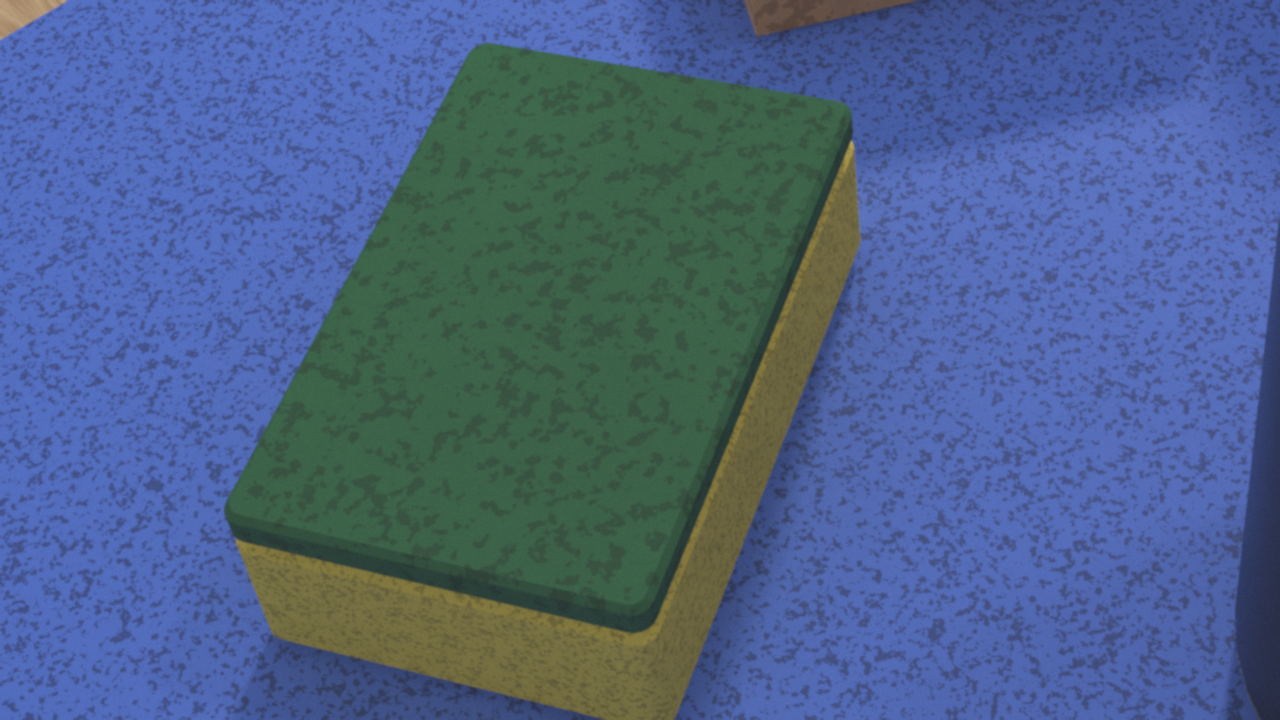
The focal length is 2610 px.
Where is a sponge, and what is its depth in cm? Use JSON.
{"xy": [556, 382], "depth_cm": 35.5}
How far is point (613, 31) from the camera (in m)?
0.44
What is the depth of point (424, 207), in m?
0.38
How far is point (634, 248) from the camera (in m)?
0.37
